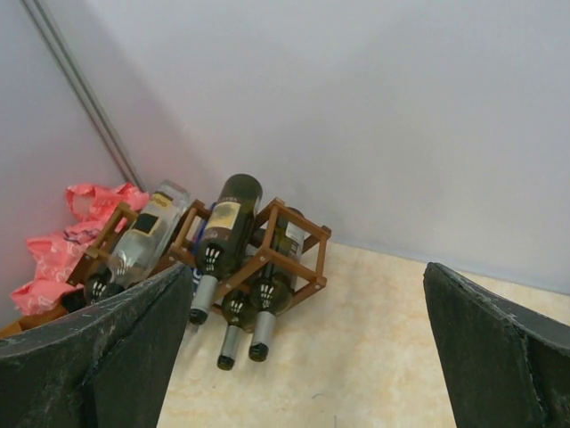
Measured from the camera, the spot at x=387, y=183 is 745 millimeters away.
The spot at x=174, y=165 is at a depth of 1031 millimeters.
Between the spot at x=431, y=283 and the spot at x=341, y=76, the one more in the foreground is the spot at x=431, y=283.
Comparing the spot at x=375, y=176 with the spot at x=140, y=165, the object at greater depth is the spot at x=140, y=165.
